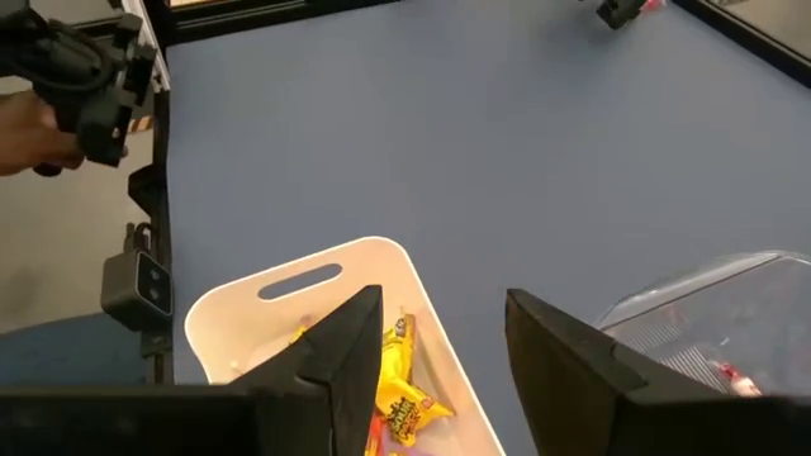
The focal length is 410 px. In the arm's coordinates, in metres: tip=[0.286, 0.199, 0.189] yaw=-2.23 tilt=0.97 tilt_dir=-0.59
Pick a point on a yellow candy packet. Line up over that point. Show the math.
Yellow candy packet: pixel (403, 412)
Going straight down, the gripper lands at: (453, 420)
Gap right in the picture ≈ -0.031 m
Gap up in the picture ≈ 0.006 m
Picture right, in the arm's axes = (cos(yaw), sin(yaw)) = (cos(-2.23), sin(-2.23)) = (-0.612, -0.790)
Picture up, in the arm's axes = (-sin(yaw), cos(yaw)) = (0.790, -0.612)
Move = gap right · picture right + gap up · picture up = -0.031 · (-0.612, -0.790) + 0.006 · (0.790, -0.612) = (0.024, 0.021) m
Target = tip + move = (0.286, 0.199) + (0.024, 0.021) = (0.310, 0.220) m
Distance to move = √(0.024² + 0.021²) = 0.032 m
Lined up already (within 0.02 m)? 0.032 ≥ 0.02, so no
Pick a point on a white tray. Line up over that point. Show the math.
White tray: pixel (240, 310)
Going straight down, the gripper lands at: (453, 420)
Gap right in the picture ≈ -0.135 m
Gap up in the picture ≈ 0.061 m
Picture right, in the arm's axes = (cos(yaw), sin(yaw)) = (cos(-2.23), sin(-2.23)) = (-0.612, -0.790)
Picture up, in the arm's axes = (-sin(yaw), cos(yaw)) = (0.790, -0.612)
Move = gap right · picture right + gap up · picture up = -0.135 · (-0.612, -0.790) + 0.061 · (0.790, -0.612) = (0.131, 0.069) m
Target = tip + move = (0.286, 0.199) + (0.131, 0.069) = (0.417, 0.268) m
Distance to move = √(0.131² + 0.069²) = 0.148 m
Lined up already (within 0.02 m)? 0.148 ≥ 0.02, so no
